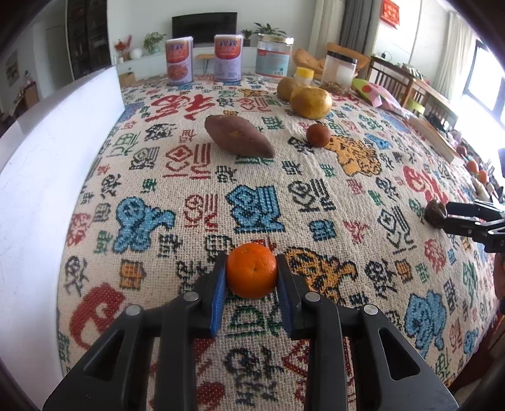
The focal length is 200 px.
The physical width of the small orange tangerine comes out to 2.7 cm.
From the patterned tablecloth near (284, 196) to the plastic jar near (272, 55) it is 36.6 cm.
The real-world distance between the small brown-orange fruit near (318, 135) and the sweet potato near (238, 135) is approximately 10.0 cm.
